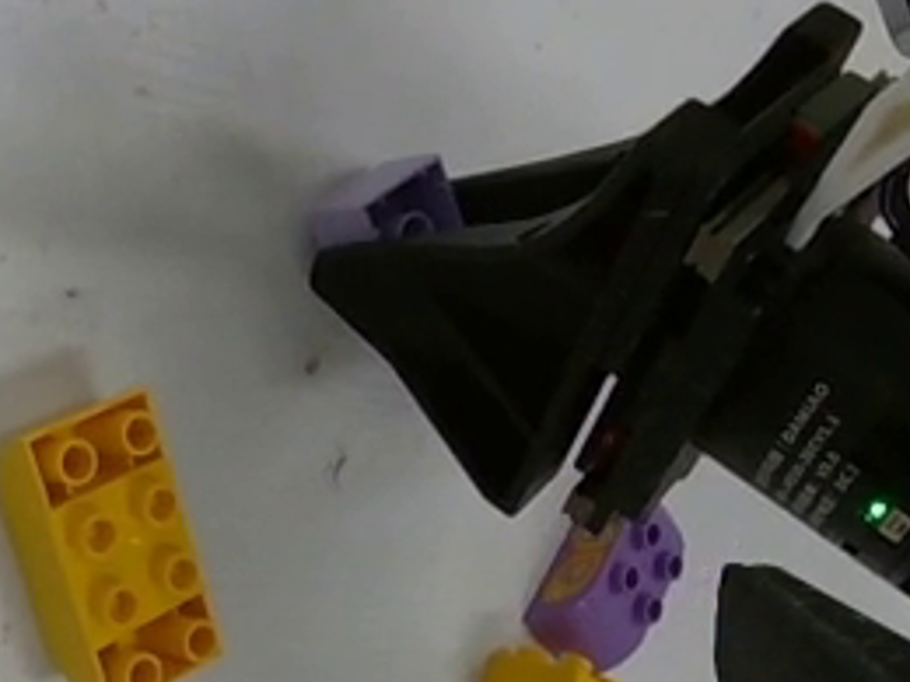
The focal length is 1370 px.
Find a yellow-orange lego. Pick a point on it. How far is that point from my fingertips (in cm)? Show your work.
Where the fingertips would meet: pixel (299, 595), depth ≈ 14.9 cm
Yellow-orange lego: pixel (89, 494), depth ≈ 27.8 cm
Forward = object depth − fingertip depth = 27.8 − 14.9 = 12.9 cm
Right of the fingertips ≈ -4.8 cm
Down from the fingertips ≈ -0.6 cm
Straight-line distance = √(forward² + right² + down²) = √(12.9² + (-4.8)² + (-0.6)²) = 13.8 cm
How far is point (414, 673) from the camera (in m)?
0.37
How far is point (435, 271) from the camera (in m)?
0.30
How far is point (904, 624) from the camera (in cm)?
57.9
